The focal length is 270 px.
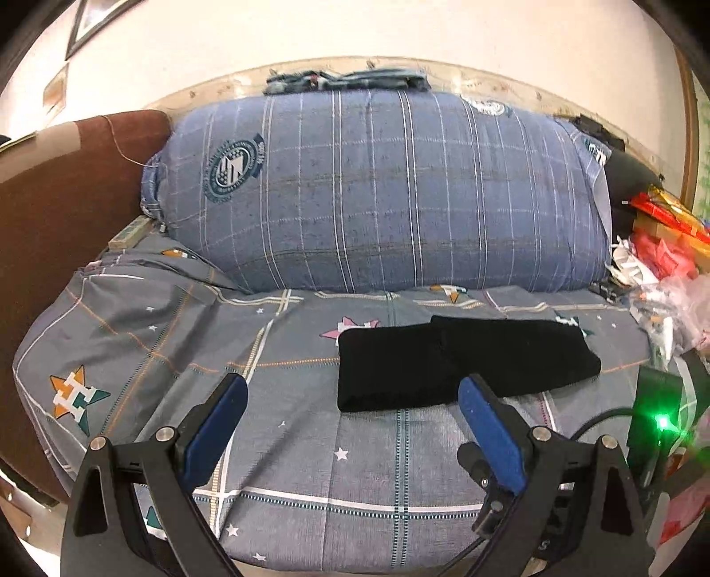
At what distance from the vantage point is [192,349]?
0.420 m

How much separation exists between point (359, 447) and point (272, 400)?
5.33 inches

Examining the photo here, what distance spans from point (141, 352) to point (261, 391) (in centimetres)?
21.5

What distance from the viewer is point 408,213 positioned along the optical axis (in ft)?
1.793

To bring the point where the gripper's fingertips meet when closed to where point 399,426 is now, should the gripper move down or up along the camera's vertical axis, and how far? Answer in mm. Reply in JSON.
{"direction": "down", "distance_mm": 123}

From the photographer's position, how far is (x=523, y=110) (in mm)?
502

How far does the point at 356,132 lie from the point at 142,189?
23.87 inches

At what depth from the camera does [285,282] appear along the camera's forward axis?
23.52 inches

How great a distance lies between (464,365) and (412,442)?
0.400 ft

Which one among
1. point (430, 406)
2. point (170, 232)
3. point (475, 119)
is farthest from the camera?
point (170, 232)

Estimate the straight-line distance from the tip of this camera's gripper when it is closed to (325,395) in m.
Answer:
0.240

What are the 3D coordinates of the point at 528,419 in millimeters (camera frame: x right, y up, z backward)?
(237, -166, -288)

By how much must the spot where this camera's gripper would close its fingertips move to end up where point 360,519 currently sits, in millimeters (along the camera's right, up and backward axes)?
(8, -202, -90)

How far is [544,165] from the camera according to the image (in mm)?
504

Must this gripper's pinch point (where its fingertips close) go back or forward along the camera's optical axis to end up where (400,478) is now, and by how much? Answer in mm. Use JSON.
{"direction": "forward", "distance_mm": 124}

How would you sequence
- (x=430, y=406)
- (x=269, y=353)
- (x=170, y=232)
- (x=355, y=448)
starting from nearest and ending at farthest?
(x=355, y=448)
(x=430, y=406)
(x=269, y=353)
(x=170, y=232)

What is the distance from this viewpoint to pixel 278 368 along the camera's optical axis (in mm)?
393

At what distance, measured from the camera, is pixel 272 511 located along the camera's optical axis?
0.221m

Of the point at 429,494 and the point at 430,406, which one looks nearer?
the point at 429,494

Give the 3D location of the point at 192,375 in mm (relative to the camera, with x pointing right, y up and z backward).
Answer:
(-262, -127, -375)

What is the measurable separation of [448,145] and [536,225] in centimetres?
28.8

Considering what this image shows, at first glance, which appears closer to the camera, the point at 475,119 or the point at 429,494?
the point at 429,494

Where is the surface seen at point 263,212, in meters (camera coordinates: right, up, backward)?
(-0.195, 0.182, -0.545)

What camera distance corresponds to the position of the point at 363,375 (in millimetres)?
316

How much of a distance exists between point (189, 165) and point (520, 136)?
812mm

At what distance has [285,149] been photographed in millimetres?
513

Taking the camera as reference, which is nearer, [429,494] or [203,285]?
[429,494]
